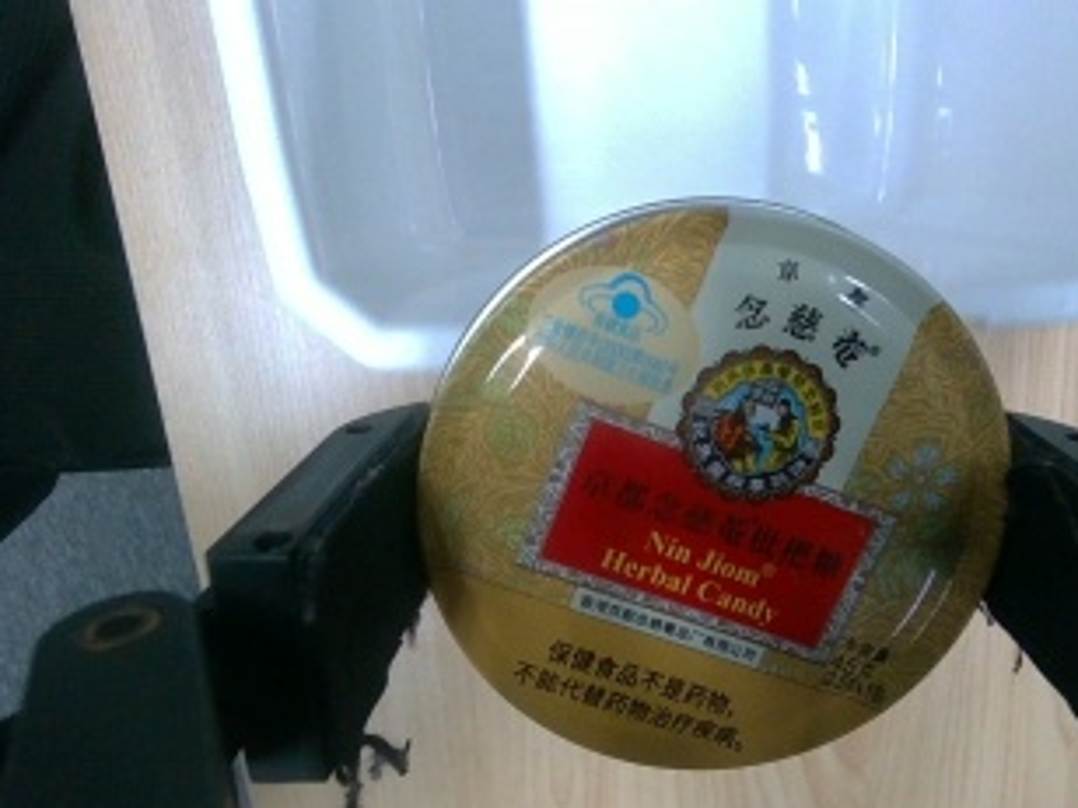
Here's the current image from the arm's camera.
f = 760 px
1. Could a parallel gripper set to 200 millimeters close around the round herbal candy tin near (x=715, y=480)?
yes
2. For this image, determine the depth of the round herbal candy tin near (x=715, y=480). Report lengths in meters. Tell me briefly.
The round herbal candy tin near (x=715, y=480) appears at a camera distance of 0.083 meters.
